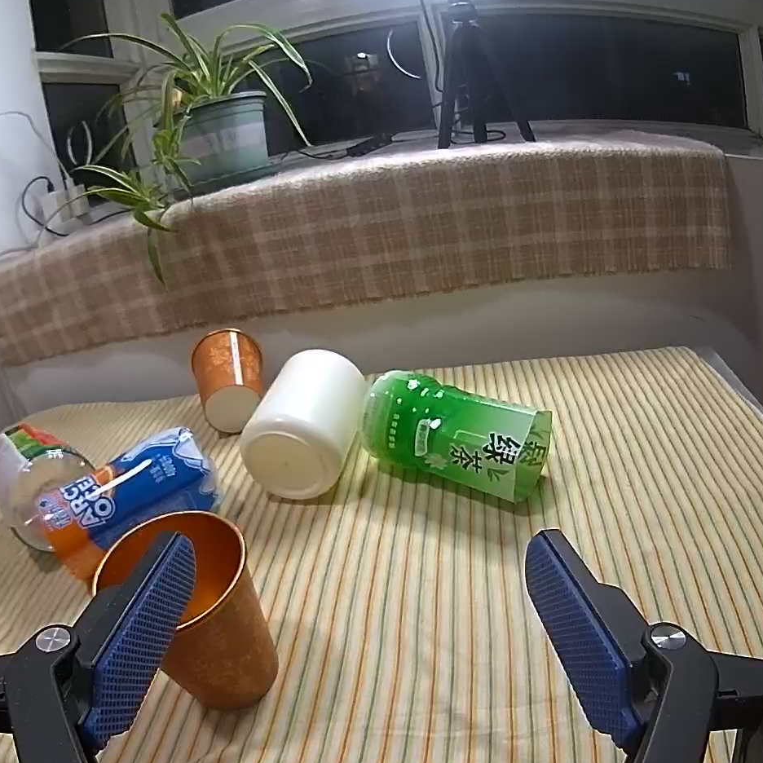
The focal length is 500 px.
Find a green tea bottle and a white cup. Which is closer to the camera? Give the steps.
Green tea bottle: at (490, 445), depth ≈ 28.1 cm
White cup: at (299, 434), depth ≈ 31.0 cm
Comparison: 28.1 < 31.0
Closer: green tea bottle
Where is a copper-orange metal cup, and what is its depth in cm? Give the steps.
Position in the image: (227, 357)
Endpoints: (198, 389), (261, 371)
Apparent span = √((261 - 198)² + (389 - 371)²) = 66 px
True span ≈ 5.7 cm
Distance = focal length · true span / apparent span = 500 · 5.7 / 66 = 43.2 cm
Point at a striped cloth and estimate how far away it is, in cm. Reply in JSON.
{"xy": [421, 762], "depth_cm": 17.4}
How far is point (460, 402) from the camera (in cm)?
30.5
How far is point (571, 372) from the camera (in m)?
0.425
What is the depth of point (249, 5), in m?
0.894
